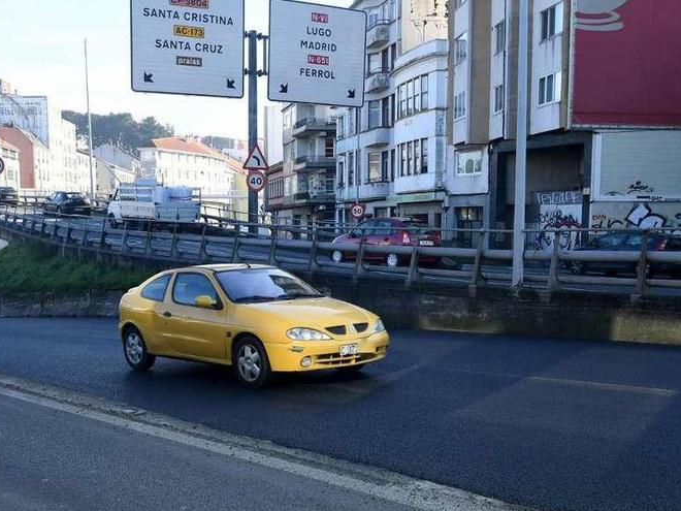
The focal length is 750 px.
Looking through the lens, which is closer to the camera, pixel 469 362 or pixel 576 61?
pixel 469 362

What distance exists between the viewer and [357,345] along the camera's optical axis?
835cm

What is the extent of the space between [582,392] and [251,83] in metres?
12.1

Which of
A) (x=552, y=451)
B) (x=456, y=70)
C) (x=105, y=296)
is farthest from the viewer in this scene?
(x=456, y=70)

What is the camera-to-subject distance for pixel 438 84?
40.3m

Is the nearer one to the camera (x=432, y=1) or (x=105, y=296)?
(x=105, y=296)

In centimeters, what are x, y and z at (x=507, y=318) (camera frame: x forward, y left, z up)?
(1301, -284, -108)

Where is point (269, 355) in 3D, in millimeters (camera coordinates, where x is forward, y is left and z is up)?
(8163, 775, -1096)

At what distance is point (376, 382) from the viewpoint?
8.83 m

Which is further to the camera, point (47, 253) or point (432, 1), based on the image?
point (432, 1)

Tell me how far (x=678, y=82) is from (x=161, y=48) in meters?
20.7

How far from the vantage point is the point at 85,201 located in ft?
160

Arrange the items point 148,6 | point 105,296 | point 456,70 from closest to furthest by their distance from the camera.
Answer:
point 148,6 < point 105,296 < point 456,70

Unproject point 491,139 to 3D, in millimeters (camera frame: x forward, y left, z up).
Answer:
(34480, -6845, 5250)

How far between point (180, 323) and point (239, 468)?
12.4 ft

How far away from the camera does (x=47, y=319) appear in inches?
871

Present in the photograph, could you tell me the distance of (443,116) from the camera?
1588 inches

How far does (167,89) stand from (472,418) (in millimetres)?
11718

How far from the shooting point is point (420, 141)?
1635 inches

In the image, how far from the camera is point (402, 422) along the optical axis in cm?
698

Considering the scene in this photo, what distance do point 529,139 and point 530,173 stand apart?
10.5 ft

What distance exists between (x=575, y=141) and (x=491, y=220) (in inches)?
249

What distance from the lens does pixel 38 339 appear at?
1489cm
